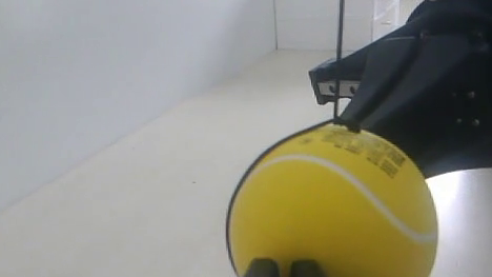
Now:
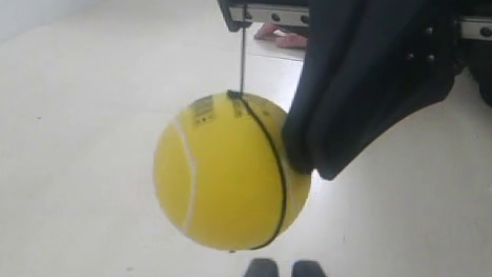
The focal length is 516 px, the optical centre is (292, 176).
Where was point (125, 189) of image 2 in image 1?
hidden
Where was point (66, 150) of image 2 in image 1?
[217, 211]
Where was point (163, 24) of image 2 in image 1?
[293, 88]
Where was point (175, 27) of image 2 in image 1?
[303, 90]
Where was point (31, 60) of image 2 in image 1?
[182, 129]
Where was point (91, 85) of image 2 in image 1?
[234, 150]
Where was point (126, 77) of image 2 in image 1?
[264, 140]
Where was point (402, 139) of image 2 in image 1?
out of view
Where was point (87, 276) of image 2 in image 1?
out of view
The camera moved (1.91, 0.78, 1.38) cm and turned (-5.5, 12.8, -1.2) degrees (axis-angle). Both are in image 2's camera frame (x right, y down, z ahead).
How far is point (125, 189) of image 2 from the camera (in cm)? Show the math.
Match in image 1: hidden, so can't triangulate
Depth ~ 45.1 cm
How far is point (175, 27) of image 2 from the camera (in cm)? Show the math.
Match in image 1: (303, 90)
Lens distortion: small
Corrected for the turn = (303, 90) rotated by (5.5, -12.8, 1.2) degrees = (188, 35)
Disparity in x = 188 - 175 = 13 px
Pixels from centre = 188 - 292 = -104 px
Depth = (focal length * move right - pixels from centre * move ahead) / disparity = (516 * 1.91 - (-104) * 1.38) / 13 = (985.56 - (-143.52)) / 13 = 1129.08 / 13 = 86.9 cm
